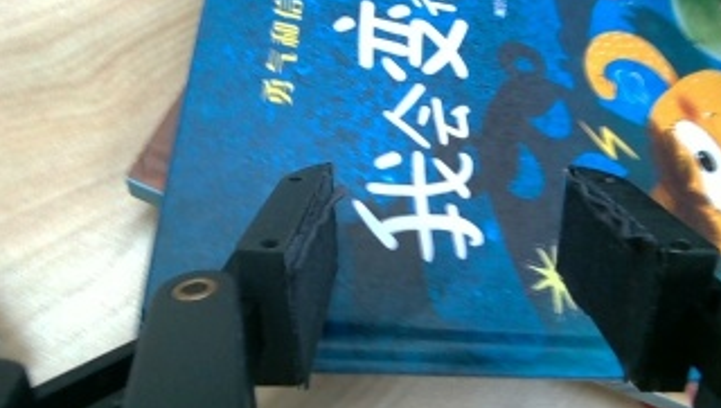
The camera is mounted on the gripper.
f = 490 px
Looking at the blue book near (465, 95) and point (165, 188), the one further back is the blue book near (465, 95).
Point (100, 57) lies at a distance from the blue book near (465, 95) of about 11 cm.
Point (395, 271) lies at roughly 12 cm from the camera.
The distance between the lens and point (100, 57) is 15 cm.
